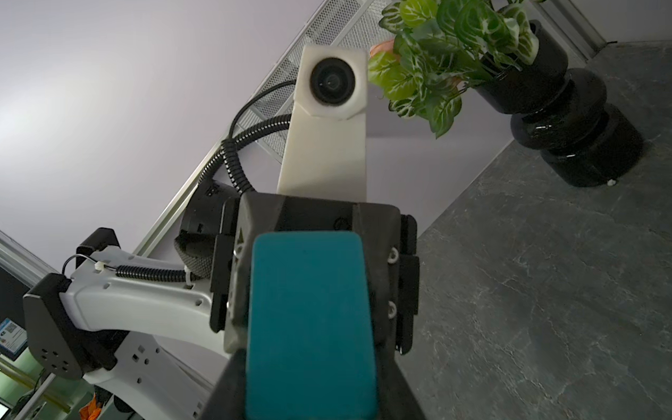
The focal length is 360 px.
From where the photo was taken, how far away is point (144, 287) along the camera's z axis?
1.121ft

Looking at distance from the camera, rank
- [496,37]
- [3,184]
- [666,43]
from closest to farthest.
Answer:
[496,37] < [666,43] < [3,184]

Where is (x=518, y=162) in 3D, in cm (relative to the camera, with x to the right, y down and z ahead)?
(28.7, -7.4, 59.3)

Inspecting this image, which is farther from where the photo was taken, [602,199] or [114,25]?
[114,25]

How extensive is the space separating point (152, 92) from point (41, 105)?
0.22m

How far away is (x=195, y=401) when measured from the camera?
427 millimetres

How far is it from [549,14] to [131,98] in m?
0.74

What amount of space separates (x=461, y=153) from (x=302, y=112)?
577mm

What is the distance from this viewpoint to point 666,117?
1.403 feet

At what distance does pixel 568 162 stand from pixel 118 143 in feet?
2.42

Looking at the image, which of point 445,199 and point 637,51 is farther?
point 445,199

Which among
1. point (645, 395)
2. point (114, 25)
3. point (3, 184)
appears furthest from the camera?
point (3, 184)

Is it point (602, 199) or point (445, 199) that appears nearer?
point (602, 199)

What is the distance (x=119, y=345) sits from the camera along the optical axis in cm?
37.8

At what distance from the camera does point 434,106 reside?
401 millimetres

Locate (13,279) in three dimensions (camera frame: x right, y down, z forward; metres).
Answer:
(-0.785, 0.158, 0.822)

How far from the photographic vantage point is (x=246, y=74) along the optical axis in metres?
0.62

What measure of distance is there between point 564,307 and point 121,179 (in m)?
0.74

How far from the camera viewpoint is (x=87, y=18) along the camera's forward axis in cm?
57.1

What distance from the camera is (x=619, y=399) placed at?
0.32 metres

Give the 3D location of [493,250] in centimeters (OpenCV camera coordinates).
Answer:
(21.5, 4.9, 52.6)

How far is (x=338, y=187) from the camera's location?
157 millimetres

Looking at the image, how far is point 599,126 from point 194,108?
2.011 ft
